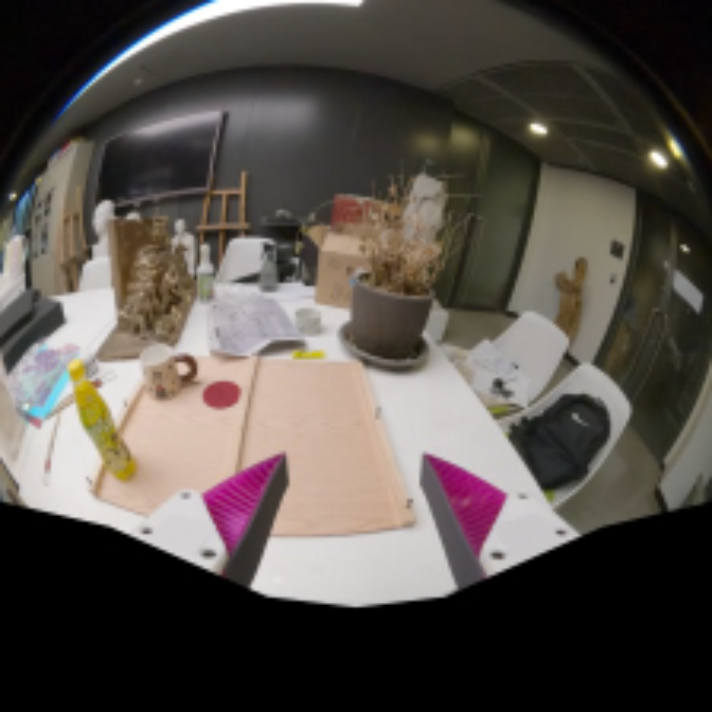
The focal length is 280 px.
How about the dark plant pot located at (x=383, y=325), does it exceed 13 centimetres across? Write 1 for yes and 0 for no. 1
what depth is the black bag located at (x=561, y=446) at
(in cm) 76.9 centimetres
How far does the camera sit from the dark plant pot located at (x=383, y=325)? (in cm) 71.3 centimetres
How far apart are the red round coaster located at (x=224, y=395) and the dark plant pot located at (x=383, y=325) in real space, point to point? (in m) 0.424 metres
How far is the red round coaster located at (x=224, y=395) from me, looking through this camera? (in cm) 55.7 centimetres
